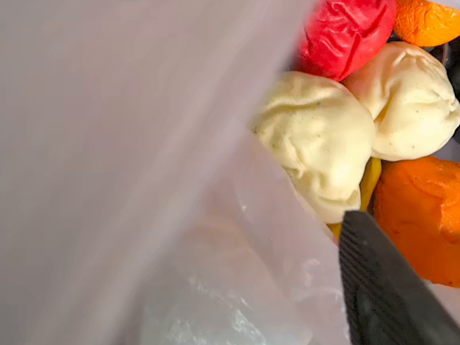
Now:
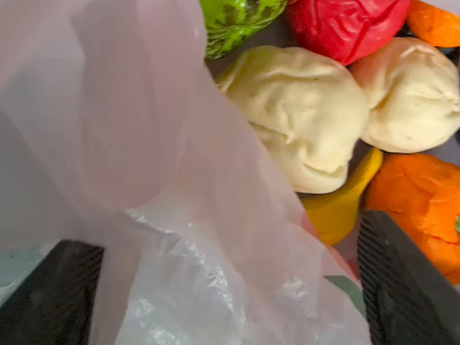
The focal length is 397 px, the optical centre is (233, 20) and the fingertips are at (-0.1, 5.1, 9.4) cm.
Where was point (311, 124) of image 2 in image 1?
[321, 153]
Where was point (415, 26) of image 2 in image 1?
[401, 30]
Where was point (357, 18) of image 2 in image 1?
[348, 32]
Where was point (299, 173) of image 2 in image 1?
[316, 207]
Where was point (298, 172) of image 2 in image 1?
[315, 206]
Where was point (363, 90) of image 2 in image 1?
[362, 104]
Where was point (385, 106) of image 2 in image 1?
[385, 117]
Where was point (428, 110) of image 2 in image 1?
[428, 115]
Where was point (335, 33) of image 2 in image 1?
[328, 50]
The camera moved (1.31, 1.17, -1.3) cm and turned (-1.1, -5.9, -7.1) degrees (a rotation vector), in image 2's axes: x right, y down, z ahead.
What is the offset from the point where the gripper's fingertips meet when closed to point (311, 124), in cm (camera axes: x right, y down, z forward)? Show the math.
Same point in image 1: (321, 153)
Lens distortion: small
Without the rotation = (321, 153) rotated by (1.1, 5.9, 7.1) degrees = (347, 161)
Parallax in y = 161 − 124 = 37 px
Pixels from centre = 161 − 20 = 141 px
Depth = (focal length × move down − pixels from centre × move ahead) / parallax = (397 × 1.17 − 141 × (-1.3)) / 37 = (464.49 − (-183.3)) / 37 = 647.79 / 37 = 17.5 cm
Right of the camera ≈ 3.4 cm
Down from the camera ≈ 4.3 cm
From the fingertips = (right, down, depth) − fingertips = (3.4, 4.3, 17.5) − (-0.1, 5.1, 9.4) = (3.5, -0.8, 8.1) cm
If I closed now, would that point be between the fingertips? no
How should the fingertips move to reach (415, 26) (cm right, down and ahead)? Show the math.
Same point in image 1: (401, 30)
Lens distortion: small
Without the rotation = (401, 30) rotated by (1.1, 5.9, 7.1) degrees = (449, 47)
Parallax in x = 449 − 415 = 34 px
Pixels from centre = 449 − 233 = 216 px
Depth = (focal length × move right − pixels from centre × move ahead) / parallax = (397 × 1.31 − 216 × (-1.3)) / 34 = (520.07 − (-280.8)) / 34 = 800.87 / 34 = 23.6 cm
Right of the camera = (x − centre x) × depth / focal length = (415 − 233) × 23.6 / 397 = 10.8 cm
Down from the camera = (y − centre y) × depth / focal length = (26 − 20) × 23.6 / 397 = 0.4 cm
From the fingertips = (right, down, depth) − fingertips = (10.8, 0.4, 23.6) − (-0.1, 5.1, 9.4) = (10.9, -4.7, 14.2) cm
If I closed now, would that point be between the fingertips? no
